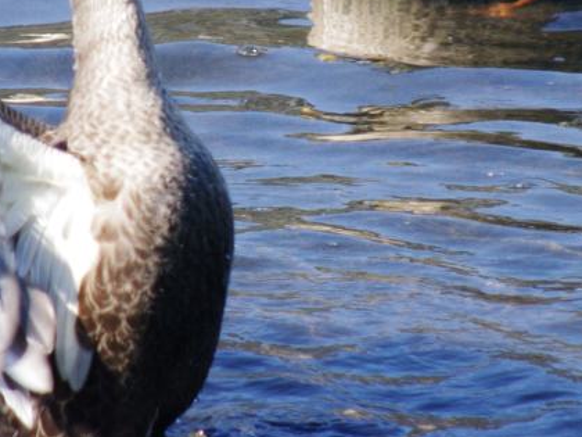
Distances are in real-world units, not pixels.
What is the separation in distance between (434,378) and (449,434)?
2.06 feet

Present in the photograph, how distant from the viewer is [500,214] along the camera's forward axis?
44.8 feet

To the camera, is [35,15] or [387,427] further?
[35,15]

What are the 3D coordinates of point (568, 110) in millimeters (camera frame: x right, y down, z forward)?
(1011, -393, 15475)

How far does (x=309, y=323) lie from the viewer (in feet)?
40.8

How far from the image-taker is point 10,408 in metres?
10.9

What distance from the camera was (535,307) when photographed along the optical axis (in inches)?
486

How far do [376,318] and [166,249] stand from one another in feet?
6.47

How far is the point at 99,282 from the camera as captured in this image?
10.5m

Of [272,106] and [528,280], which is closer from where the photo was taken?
[528,280]

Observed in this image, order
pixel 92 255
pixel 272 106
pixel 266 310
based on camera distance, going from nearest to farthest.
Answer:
pixel 92 255, pixel 266 310, pixel 272 106

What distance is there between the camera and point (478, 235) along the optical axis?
13.4 m

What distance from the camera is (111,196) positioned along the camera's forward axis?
10.4m

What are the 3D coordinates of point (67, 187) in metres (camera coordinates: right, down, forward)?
(-0.54, -0.07, 10.35)

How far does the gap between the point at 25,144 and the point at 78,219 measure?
59cm

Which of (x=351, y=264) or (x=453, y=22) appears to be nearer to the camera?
(x=351, y=264)

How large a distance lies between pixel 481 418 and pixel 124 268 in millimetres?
1224

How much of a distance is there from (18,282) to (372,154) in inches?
182

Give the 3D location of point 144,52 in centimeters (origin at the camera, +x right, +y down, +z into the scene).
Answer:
(-37, -42, 1076)

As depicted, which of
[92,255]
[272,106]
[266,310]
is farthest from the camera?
[272,106]

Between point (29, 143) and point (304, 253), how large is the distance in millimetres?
3464

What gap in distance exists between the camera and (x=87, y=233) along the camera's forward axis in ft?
34.2

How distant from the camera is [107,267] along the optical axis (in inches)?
412
